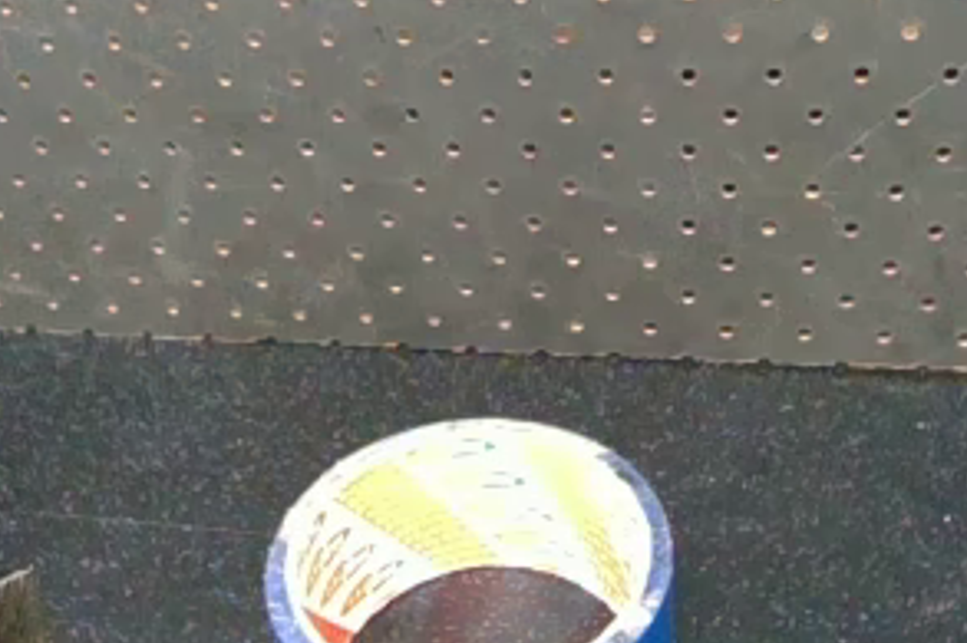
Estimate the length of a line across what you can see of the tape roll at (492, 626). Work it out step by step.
Physical span: about 8.6 cm
Endpoints: (272, 626), (674, 626)
Apparent span = 674 - 272 = 402 px
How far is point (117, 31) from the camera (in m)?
0.364
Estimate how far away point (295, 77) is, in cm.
35.9
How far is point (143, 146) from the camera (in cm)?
38.1
